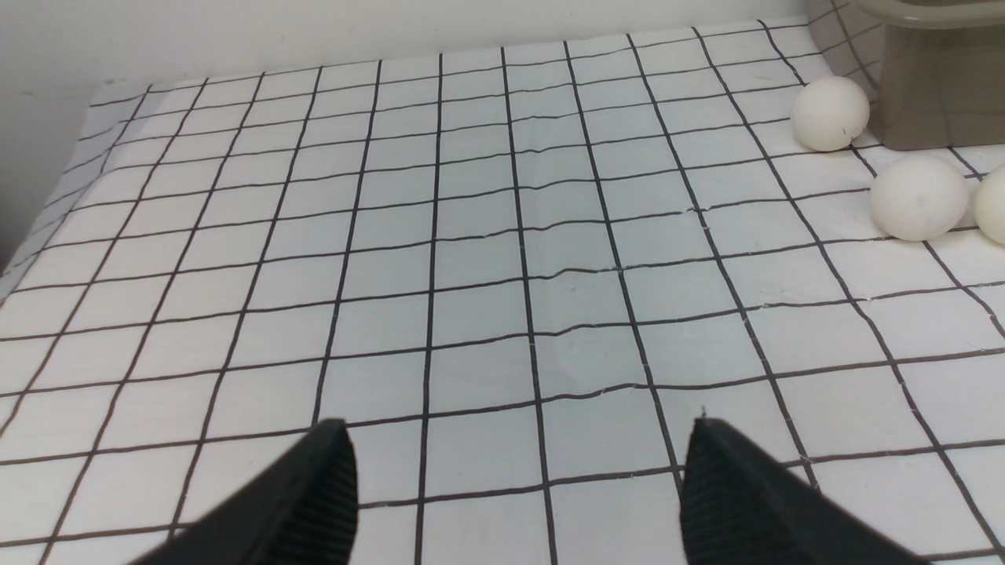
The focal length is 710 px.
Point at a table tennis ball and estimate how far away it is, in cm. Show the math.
Pixel: (832, 103)
Edges: (819, 79), (840, 148)
Size in the image = √((840 - 819)² + (148 - 79)²) = 72 px
Physical size ≈ 3.9 cm
Distance = focal length · physical size / size in the image = 710 · 3.9 / 72 = 38.5 cm
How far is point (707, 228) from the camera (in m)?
0.369
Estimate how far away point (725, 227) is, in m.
0.367
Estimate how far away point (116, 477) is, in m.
0.294
